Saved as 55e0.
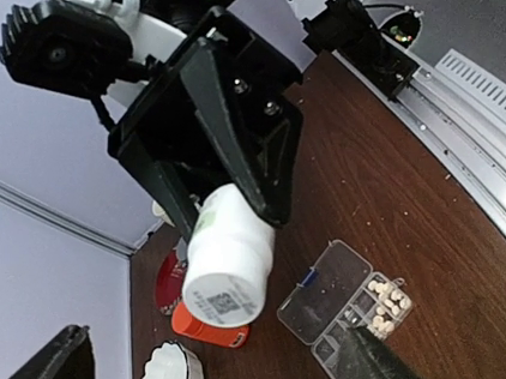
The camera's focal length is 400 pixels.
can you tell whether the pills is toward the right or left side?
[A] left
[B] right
B

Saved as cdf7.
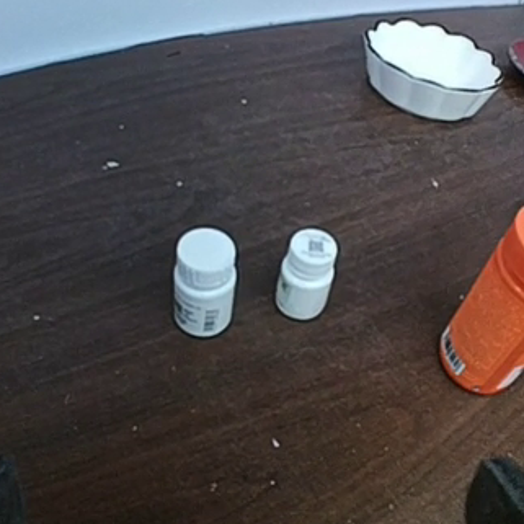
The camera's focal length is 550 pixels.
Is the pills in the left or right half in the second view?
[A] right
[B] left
B

